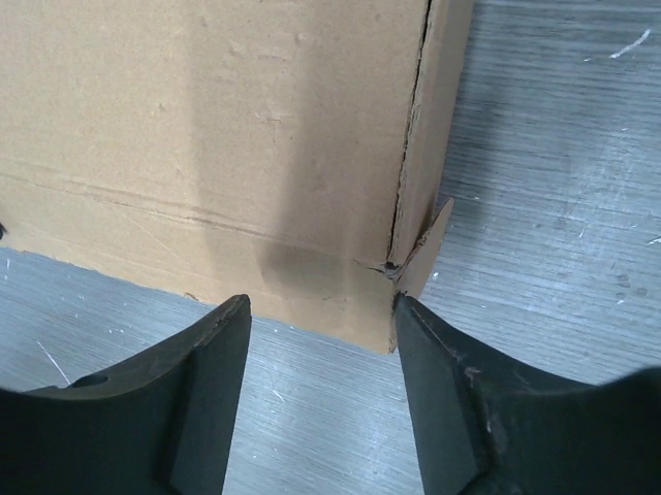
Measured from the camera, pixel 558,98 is 0.150 m away.
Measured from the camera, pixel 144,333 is 0.294 m away.
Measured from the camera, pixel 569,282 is 0.172 m away.
